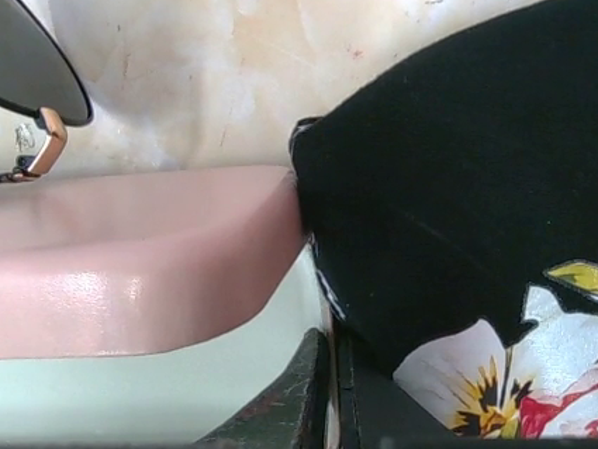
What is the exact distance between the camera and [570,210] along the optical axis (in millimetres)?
105

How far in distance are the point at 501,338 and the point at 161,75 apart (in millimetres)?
111

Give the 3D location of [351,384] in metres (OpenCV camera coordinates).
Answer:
(0.010, 0.030, 0.101)

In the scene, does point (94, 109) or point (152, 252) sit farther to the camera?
point (94, 109)

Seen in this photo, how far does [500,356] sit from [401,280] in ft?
0.085

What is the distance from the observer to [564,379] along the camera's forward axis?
10.8 centimetres

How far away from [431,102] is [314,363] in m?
0.058

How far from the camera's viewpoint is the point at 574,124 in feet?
0.350

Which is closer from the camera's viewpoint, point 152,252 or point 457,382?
point 152,252

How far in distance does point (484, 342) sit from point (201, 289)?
6.3 cm

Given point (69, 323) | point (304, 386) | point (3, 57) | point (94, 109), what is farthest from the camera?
point (94, 109)

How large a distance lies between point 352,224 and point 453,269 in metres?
0.023

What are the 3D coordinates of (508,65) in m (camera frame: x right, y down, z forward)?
(0.042, -0.032, 0.109)

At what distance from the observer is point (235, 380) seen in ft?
0.516

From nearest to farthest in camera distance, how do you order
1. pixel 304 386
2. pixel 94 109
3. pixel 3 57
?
1. pixel 304 386
2. pixel 3 57
3. pixel 94 109

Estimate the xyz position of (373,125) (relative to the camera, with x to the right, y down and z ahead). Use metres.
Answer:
(0.015, -0.019, 0.109)

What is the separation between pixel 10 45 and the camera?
0.437 ft

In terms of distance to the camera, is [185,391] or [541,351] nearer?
[541,351]

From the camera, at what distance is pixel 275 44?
0.489 feet

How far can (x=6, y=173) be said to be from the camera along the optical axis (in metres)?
0.151

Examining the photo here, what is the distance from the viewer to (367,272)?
11.6 cm

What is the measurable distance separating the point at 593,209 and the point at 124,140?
12.1cm

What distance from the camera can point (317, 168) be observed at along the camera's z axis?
113mm
